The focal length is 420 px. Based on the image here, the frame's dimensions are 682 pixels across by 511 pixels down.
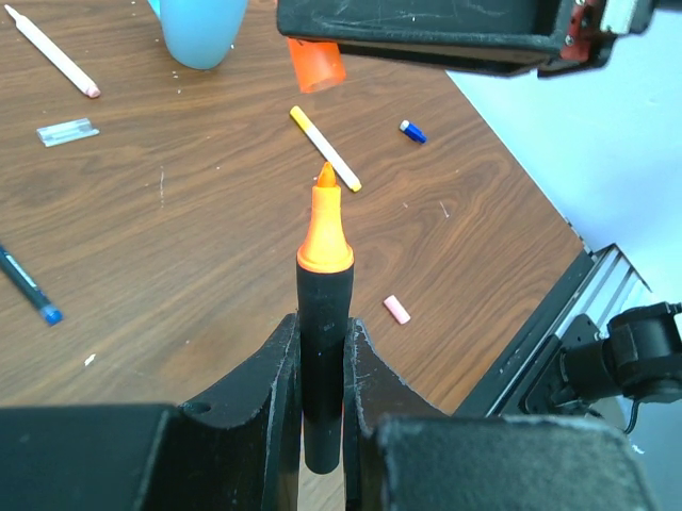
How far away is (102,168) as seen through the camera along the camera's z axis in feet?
1.175

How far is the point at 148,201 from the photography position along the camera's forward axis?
0.364 meters

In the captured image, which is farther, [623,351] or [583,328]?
[583,328]

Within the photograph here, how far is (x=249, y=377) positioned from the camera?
92 millimetres

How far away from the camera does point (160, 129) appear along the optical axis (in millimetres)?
400

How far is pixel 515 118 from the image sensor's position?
0.713 meters

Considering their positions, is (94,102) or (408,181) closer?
(94,102)

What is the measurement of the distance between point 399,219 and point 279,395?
424 mm

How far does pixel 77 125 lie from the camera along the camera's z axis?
0.354 metres

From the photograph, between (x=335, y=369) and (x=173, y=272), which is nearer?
(x=335, y=369)

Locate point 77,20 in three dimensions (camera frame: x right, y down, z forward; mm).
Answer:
(-270, -238, 410)

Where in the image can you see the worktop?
[159,266]

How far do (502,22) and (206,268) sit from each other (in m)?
0.309

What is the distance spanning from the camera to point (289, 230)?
16.45 inches

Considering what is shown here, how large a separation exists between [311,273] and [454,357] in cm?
37.2

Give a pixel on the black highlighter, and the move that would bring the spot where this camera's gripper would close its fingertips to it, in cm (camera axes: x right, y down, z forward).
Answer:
(323, 293), offset (0.2, -1.5, -3.7)

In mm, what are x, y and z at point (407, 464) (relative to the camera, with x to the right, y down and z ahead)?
(5, 16, 33)

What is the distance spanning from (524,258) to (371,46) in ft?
1.688

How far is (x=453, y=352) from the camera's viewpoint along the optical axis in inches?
17.62
